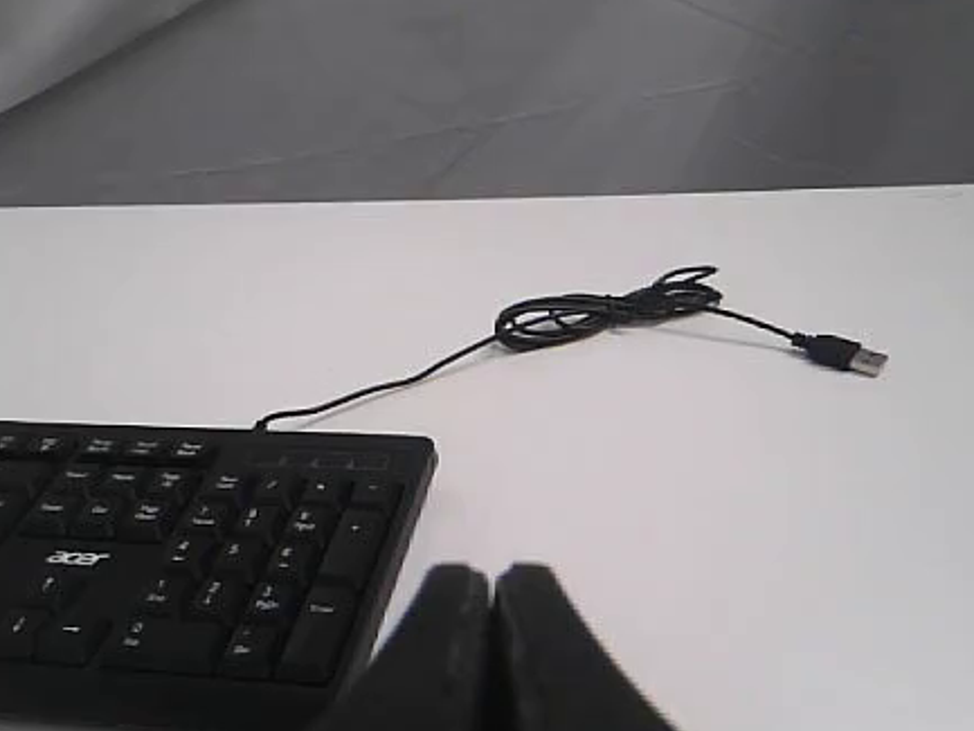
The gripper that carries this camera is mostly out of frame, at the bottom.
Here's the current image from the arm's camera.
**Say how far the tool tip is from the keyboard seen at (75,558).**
12 in

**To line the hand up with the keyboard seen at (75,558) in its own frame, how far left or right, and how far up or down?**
6 in to the left and 5 in down

